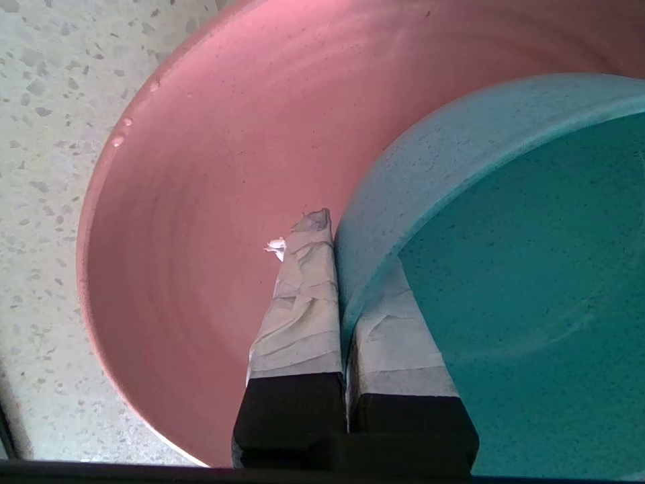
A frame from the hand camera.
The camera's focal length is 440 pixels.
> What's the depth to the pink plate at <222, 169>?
13.5 cm
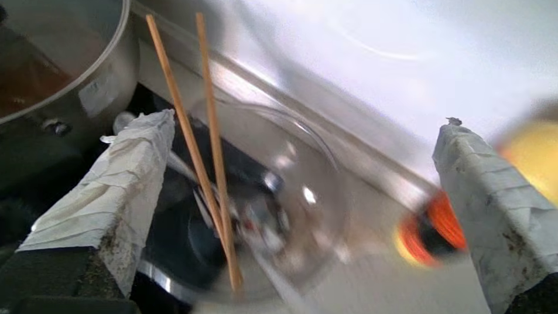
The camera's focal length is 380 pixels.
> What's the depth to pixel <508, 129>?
36.2 cm
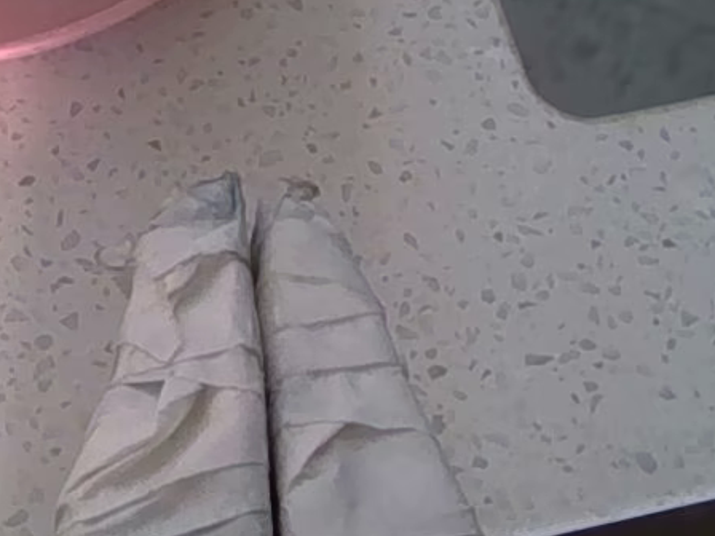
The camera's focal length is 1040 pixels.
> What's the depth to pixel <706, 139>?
31.5 cm
